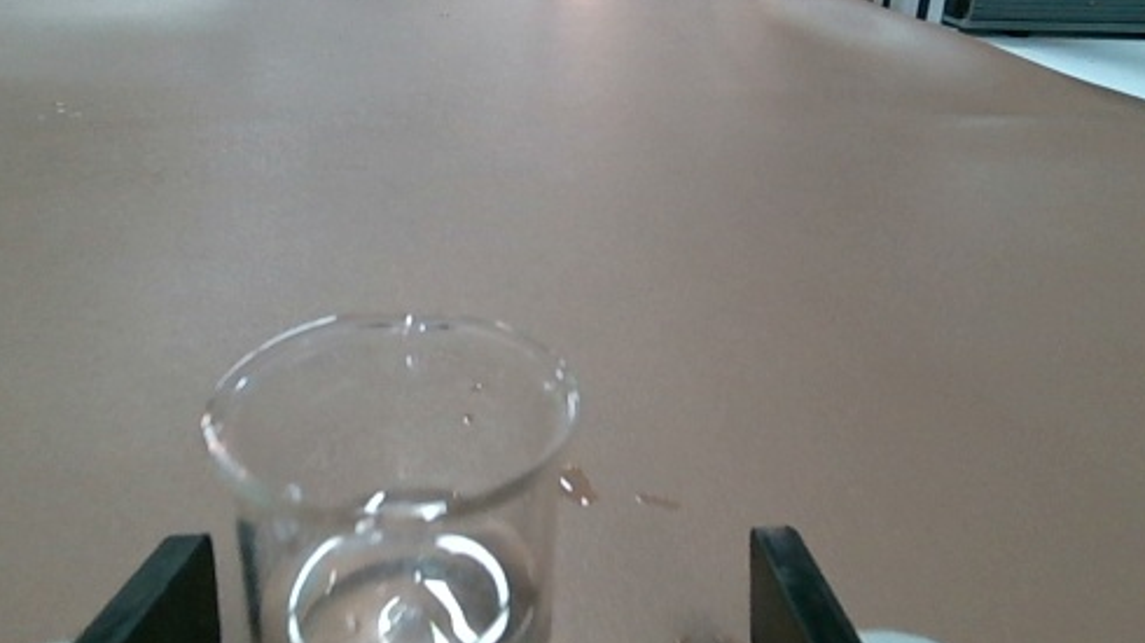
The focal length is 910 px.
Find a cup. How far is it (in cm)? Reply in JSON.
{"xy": [389, 447], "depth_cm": 20.7}
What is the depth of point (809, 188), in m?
0.38
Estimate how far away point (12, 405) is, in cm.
22.0
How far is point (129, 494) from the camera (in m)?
0.19
